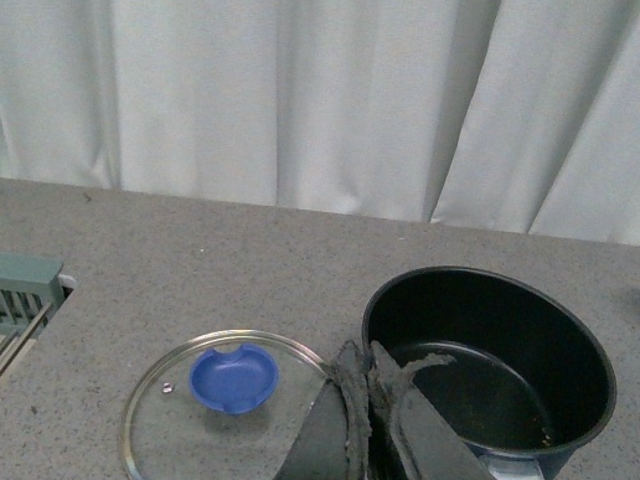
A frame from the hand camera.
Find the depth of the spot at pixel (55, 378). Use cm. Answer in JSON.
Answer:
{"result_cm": 39.7}
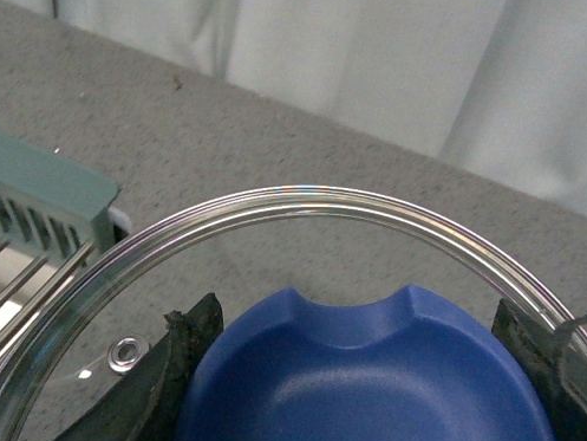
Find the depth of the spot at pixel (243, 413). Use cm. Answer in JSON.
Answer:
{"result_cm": 7.7}
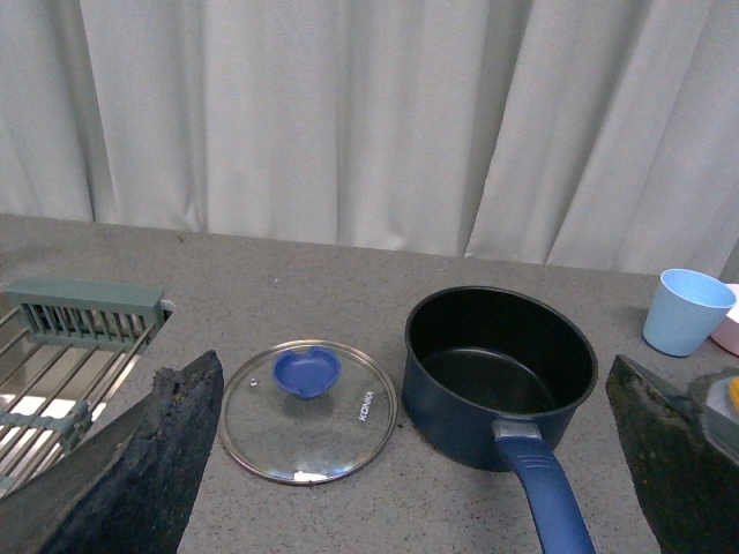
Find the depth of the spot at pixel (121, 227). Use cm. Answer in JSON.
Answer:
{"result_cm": 73.1}
